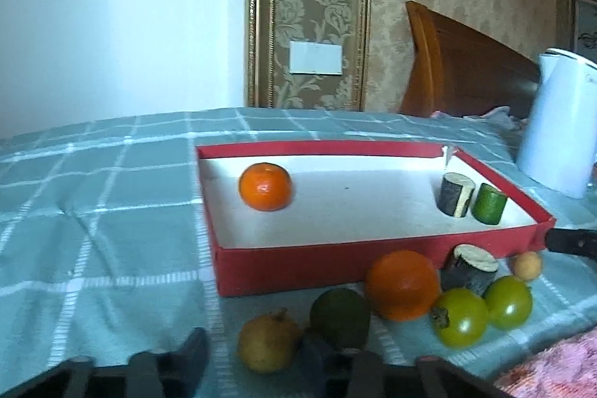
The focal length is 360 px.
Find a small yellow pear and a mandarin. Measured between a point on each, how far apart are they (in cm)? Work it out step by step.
Small yellow pear: at (267, 343), depth ≈ 15.6 cm
Mandarin: at (265, 186), depth ≈ 28.2 cm
Gap across the image ≈ 9.3 cm
Depth gap = 28.2 - 15.6 = 12.6 cm
Distance = √(gap across the image² + depth gap²) = √(9.3² + 12.6²) = 15.7 cm
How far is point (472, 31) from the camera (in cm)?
109.9
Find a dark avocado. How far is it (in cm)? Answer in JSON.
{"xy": [339, 317], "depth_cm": 16.4}
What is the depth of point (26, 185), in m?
0.356
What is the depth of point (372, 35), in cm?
96.7
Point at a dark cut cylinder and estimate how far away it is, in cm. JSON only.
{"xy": [454, 195], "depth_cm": 29.7}
